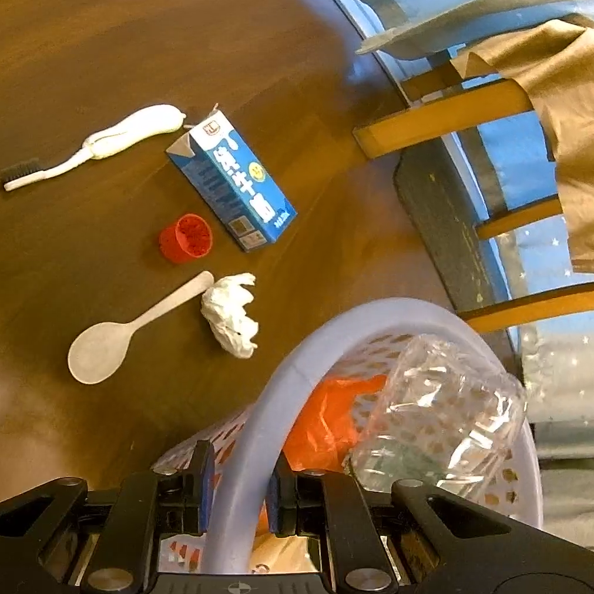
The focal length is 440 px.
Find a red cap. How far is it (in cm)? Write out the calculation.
Position in the image: (185, 238)
Endpoints: (163, 256), (208, 225)
Size in pixels = √((208 - 163)² + (256 - 225)²) = 55 px
Physical size ≈ 4.3 cm
Depth = focal length · physical size / size in pixels = 440 · 4.3 / 55 = 34.4 cm
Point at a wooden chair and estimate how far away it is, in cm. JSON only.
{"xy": [475, 112], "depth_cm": 45.0}
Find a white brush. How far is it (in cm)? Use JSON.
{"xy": [99, 144], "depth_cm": 29.2}
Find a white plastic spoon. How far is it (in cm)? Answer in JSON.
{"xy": [123, 338], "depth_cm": 29.9}
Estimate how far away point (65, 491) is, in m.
0.077
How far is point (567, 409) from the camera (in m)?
1.000
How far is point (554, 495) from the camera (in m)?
0.963
